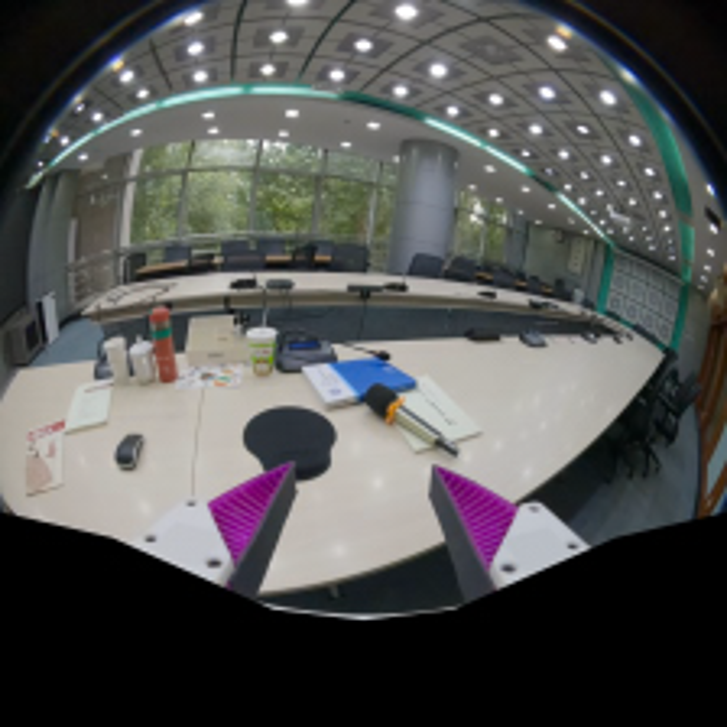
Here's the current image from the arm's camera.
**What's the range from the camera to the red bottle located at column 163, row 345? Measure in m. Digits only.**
0.666

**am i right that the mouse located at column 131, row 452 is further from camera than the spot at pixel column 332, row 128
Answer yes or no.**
No

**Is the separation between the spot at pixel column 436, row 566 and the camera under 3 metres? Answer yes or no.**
Yes

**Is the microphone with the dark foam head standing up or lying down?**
It is lying down on the papers on the table.

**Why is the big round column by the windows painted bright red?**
The column isn't red; it's grey.

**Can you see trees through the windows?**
Yes, green trees.

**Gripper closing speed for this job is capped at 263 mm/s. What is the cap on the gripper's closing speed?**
The gripper's closing speed is capped at 263 mm/s.

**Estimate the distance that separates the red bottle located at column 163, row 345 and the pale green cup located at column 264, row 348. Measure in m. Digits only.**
0.311

